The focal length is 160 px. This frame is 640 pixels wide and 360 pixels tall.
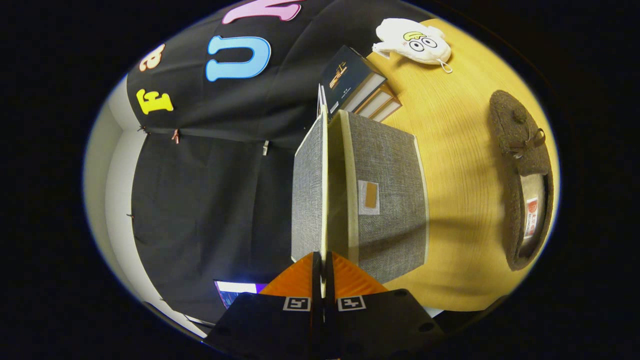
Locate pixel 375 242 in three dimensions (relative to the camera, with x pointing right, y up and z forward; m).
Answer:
(0.058, -0.074, 0.171)

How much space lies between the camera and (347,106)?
0.31 meters

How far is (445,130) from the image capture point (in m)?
0.22

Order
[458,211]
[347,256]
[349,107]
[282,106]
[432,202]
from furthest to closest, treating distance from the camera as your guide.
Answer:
[282,106] > [349,107] > [432,202] > [458,211] > [347,256]

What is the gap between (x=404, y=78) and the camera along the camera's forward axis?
0.920 ft

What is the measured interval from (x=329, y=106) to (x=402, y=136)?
20.6 centimetres

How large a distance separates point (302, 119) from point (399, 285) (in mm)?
988

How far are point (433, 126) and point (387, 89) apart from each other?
13.5 cm

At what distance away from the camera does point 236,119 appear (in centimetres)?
81.0

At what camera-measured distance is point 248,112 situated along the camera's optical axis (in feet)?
2.53

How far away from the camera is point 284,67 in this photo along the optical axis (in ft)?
1.66

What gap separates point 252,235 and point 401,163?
3.235 ft

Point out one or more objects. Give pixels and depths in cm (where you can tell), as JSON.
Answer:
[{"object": "book", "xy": [345, 80], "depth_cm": 29.6}, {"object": "shoe", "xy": [522, 180]}]

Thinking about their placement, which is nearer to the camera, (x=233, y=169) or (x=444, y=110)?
(x=444, y=110)

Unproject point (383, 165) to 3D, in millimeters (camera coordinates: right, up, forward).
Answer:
(78, 32, 203)

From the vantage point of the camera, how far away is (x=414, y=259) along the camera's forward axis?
203mm

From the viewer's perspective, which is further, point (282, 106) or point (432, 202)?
point (282, 106)

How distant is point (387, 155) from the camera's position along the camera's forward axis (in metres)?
0.21
